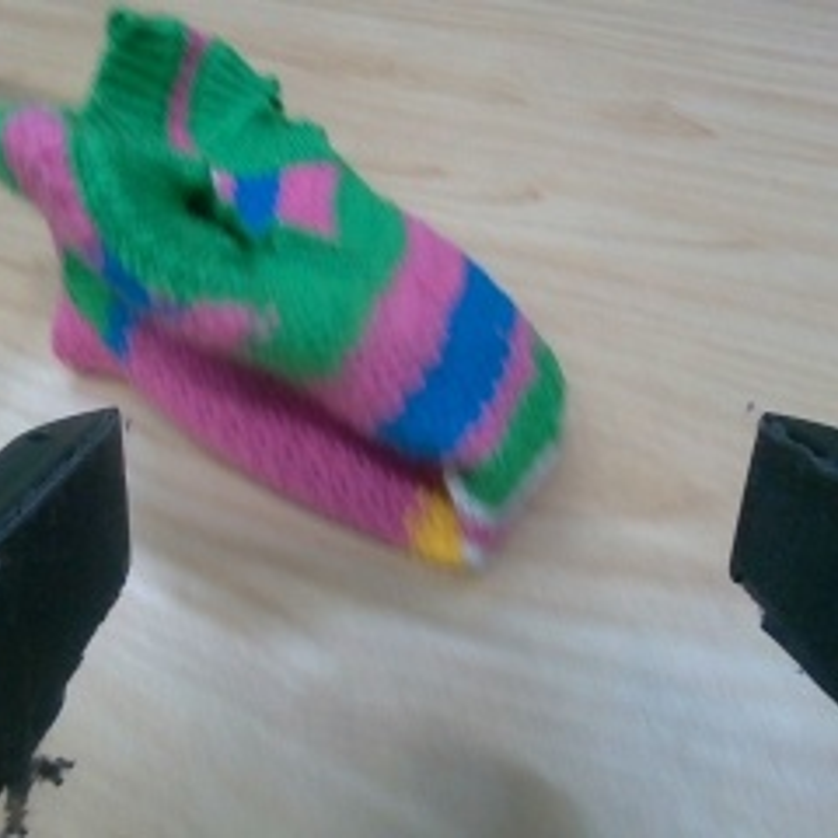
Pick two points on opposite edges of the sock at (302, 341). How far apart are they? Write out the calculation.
Physical size ~ 11.2 cm
Endpoints: (46, 108), (503, 524)
Size in the image = sqrt((503 - 46)**2 + (524 - 108)**2) = 618 px
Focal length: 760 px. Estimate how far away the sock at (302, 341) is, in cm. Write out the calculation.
Depth = focal length * physical size / size in the image = 760 * 11.2 / 618 = 13.8 cm
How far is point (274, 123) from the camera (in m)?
0.218
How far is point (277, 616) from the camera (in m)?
0.151
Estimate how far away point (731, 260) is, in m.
0.221
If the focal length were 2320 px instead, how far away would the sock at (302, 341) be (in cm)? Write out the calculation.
Depth = focal length * physical size / size in the image = 2320 * 11.2 / 618 = 42.0 cm
